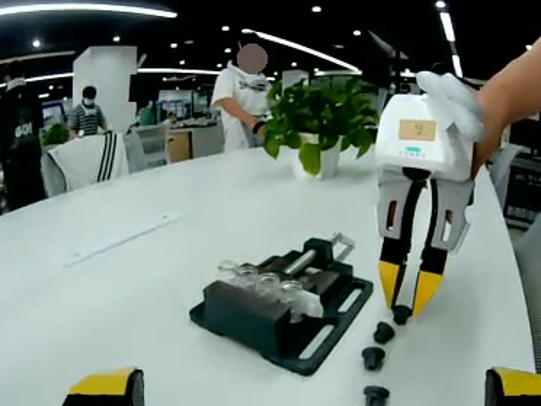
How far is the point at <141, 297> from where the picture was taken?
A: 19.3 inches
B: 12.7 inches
B
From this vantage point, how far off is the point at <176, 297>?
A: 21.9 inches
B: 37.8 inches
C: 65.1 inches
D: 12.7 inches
D
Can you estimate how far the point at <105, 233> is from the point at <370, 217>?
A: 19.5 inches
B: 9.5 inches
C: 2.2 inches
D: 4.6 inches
A
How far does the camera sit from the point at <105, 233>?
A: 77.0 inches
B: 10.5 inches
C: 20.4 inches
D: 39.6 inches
C
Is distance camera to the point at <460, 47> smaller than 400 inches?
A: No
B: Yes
B
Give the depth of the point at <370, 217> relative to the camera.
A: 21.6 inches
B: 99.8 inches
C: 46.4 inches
A
